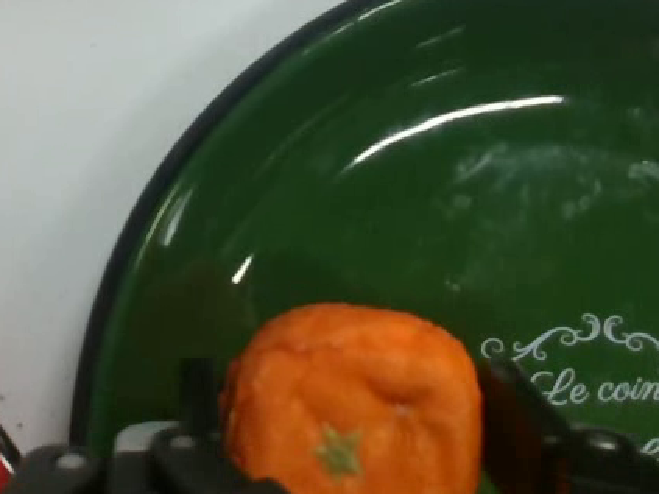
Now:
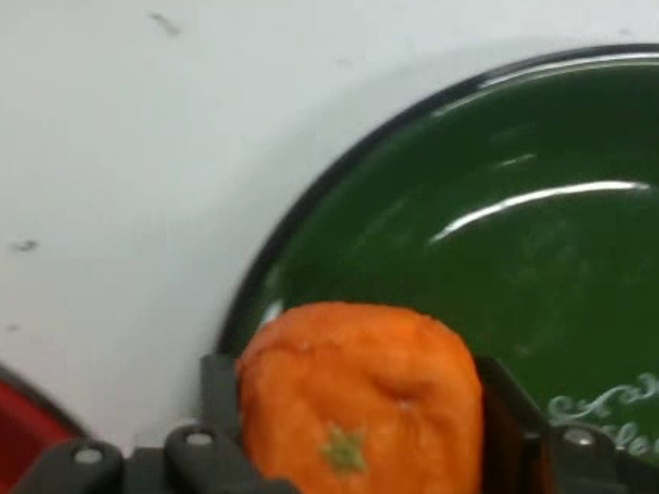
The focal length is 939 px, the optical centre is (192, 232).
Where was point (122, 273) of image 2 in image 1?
[12, 200]
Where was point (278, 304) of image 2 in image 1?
[174, 230]
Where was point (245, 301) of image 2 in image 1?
[135, 225]
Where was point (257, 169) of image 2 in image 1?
[166, 85]
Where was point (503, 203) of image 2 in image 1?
[433, 120]
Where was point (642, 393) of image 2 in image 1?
[584, 335]
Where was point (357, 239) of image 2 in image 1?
[269, 159]
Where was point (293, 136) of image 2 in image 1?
[207, 49]
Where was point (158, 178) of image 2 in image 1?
[55, 95]
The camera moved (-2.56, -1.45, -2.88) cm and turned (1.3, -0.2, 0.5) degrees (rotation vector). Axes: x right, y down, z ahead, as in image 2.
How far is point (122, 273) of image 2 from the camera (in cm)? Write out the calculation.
In image 1: (12, 200)
Lens distortion: small
With the camera's turn undone = (12, 200) rotated by (-1.3, 0.2, -0.5) degrees = (15, 223)
Disparity in x = 15 - 122 = -107 px
Pixels from centre = 15 - 192 = -177 px
Depth = (focal length × move right - pixels from centre × move ahead) / disparity = (939 × (-2.56) - (-177) × (-2.88)) / (-107) = (-2403.84 - 509.76) / (-107) = -2913.6 / (-107) = 27.2 cm
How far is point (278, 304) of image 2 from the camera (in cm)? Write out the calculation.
In image 1: (174, 230)
Lens distortion: small
With the camera's turn undone = (174, 230) rotated by (-1.3, 0.2, -0.5) degrees = (177, 251)
Disparity in x = 177 - 278 = -101 px
Pixels from centre = 177 - 192 = -15 px
Depth = (focal length × move right - pixels from centre × move ahead) / disparity = (939 × (-2.56) - (-15) × (-2.88)) / (-101) = (-2403.84 - 43.2) / (-101) = -2447.04 / (-101) = 24.2 cm
